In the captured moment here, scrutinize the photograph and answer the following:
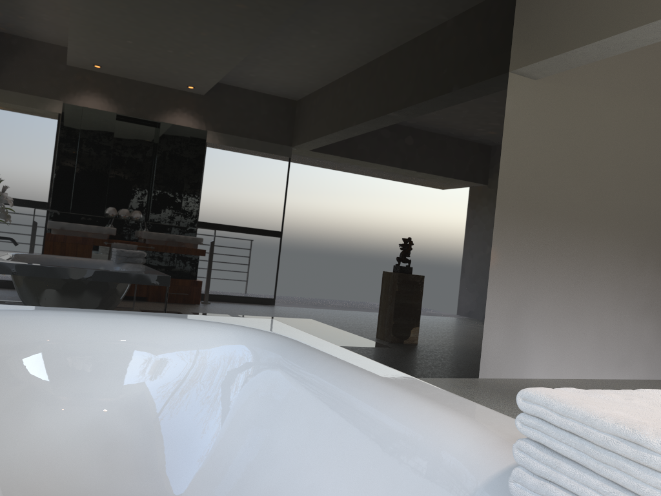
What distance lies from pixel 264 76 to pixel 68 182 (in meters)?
1.29

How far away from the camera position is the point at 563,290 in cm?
462

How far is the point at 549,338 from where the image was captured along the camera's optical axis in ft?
15.0

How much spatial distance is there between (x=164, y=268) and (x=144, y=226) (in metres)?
0.26

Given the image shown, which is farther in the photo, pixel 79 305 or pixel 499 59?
pixel 499 59

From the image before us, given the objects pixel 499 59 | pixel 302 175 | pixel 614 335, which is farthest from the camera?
pixel 614 335

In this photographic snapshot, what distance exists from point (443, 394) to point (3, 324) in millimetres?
1316

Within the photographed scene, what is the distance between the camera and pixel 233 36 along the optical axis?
3.41 m

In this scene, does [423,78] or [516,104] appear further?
[516,104]

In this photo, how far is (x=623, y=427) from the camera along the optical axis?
0.59m

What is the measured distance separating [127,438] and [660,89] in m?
5.23

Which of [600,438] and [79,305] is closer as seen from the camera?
[600,438]

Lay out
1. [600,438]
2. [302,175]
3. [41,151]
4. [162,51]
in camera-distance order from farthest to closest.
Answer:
[302,175] → [162,51] → [41,151] → [600,438]

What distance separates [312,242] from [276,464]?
2.29m

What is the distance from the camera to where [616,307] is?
4894 millimetres

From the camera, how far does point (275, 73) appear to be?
3.53m

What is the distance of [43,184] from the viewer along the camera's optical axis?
2987mm

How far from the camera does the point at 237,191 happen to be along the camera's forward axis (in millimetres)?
3435

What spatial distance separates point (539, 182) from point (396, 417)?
3751 millimetres

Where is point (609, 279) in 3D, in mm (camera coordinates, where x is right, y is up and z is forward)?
(2356, -319, 4843)

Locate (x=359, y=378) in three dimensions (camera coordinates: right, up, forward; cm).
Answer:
(7, -32, 136)

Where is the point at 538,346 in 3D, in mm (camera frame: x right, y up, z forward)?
(1641, -821, 4512)

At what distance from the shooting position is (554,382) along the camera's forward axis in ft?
14.6
